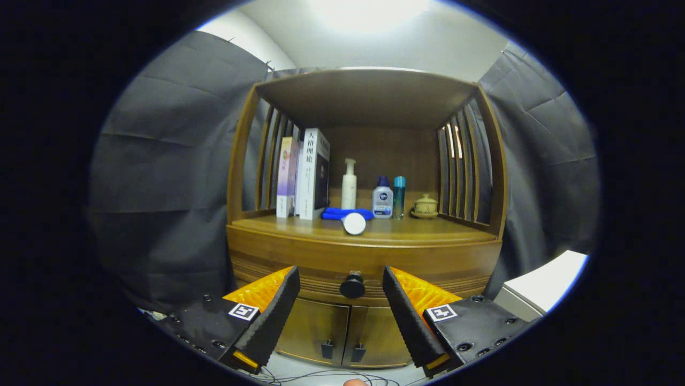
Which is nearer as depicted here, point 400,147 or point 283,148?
point 283,148

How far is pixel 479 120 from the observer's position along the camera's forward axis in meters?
1.013

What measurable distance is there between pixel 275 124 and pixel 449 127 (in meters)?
0.556

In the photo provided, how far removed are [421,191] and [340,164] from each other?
1.055 feet

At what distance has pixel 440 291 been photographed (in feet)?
0.298

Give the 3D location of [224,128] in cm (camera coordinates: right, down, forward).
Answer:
(-71.8, -48.5, 76.6)

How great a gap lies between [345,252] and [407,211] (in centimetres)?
40.4

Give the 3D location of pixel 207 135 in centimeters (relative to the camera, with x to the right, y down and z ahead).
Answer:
(-75.9, -40.5, 66.7)

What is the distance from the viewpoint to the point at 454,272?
0.789ft

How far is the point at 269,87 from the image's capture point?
330 mm

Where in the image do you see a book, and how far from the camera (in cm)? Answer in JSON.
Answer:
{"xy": [313, 174], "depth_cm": 43.0}

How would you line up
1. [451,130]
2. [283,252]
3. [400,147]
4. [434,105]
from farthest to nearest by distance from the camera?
[400,147] > [451,130] > [434,105] > [283,252]

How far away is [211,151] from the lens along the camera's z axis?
2.300 ft

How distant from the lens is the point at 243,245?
0.289 metres

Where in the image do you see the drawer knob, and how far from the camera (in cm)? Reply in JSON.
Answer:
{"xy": [351, 286], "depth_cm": 20.8}

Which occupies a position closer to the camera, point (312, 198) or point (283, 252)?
point (283, 252)

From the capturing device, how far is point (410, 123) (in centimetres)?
55.1

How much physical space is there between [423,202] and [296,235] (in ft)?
1.289

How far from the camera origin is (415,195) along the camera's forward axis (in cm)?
59.8
